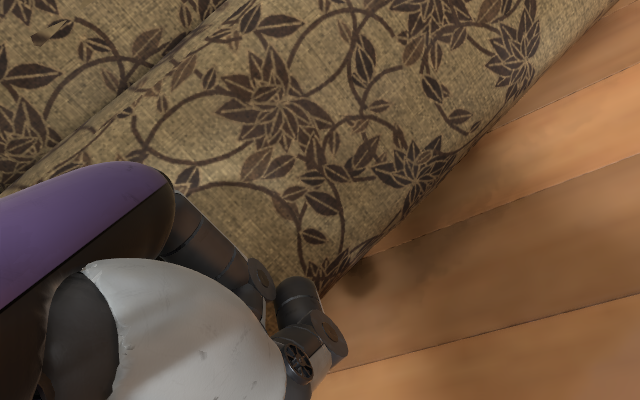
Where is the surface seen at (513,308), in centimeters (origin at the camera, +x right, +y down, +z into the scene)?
(15.6, 8.8, 36.2)

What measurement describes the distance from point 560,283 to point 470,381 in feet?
0.345

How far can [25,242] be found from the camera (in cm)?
11.2

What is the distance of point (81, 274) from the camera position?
127 mm

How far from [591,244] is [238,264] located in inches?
11.44

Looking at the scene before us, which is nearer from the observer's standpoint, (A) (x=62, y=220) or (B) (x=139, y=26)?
(A) (x=62, y=220)

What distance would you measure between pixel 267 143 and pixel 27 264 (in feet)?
0.764

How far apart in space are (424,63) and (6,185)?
32.8cm

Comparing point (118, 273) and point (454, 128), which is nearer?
point (118, 273)

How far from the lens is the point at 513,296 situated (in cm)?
37.0

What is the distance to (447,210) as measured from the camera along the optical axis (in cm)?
49.8

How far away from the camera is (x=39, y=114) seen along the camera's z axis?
1.036 feet

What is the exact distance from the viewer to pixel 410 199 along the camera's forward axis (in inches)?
15.45

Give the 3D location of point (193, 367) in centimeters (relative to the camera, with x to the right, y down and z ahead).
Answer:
(-3.6, 4.8, 12.7)

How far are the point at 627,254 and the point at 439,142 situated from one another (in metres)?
0.164

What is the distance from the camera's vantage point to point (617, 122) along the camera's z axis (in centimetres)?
44.0

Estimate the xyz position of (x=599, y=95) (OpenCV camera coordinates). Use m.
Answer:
(0.303, -0.113, 0.484)

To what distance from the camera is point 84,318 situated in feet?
0.367

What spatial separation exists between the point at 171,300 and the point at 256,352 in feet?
0.124

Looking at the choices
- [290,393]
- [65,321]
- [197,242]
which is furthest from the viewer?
[197,242]

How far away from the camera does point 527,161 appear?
1.566ft

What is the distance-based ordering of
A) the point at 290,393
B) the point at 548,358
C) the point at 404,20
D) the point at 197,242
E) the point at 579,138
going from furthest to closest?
the point at 579,138 → the point at 404,20 → the point at 548,358 → the point at 197,242 → the point at 290,393

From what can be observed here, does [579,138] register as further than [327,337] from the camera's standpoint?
Yes
